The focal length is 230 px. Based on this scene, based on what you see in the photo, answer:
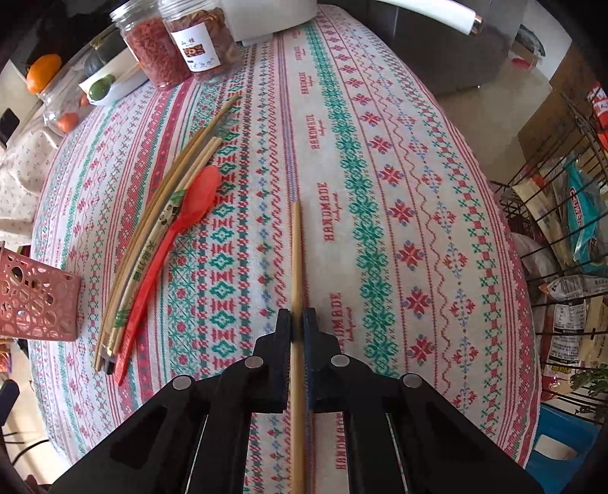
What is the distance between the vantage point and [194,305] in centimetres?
13.6

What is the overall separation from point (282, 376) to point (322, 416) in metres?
0.064

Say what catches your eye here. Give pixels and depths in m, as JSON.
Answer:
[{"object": "lone bamboo chopstick", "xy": [296, 251], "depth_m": 0.134}, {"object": "red spoon", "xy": [190, 213], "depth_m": 0.147}, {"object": "patterned tablecloth", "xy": [380, 190], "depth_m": 0.142}]

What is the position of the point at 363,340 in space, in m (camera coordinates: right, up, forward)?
(0.037, -0.046, 0.121)

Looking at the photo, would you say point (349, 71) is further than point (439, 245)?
Yes

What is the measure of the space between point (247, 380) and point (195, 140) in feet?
0.607

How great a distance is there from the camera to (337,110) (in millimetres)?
165

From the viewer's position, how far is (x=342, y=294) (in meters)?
0.129

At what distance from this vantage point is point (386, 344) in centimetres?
11.8

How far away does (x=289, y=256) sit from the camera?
0.138 m

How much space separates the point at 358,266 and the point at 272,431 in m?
0.113

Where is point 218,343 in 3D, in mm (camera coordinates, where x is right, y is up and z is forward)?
(-47, -52, 129)

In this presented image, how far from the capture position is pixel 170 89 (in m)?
0.203

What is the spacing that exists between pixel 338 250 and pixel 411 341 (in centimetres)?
6.9

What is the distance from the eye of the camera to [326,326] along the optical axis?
0.408ft

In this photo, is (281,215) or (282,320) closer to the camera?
(282,320)

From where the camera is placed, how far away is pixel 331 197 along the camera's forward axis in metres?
0.144

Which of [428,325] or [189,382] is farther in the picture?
[428,325]
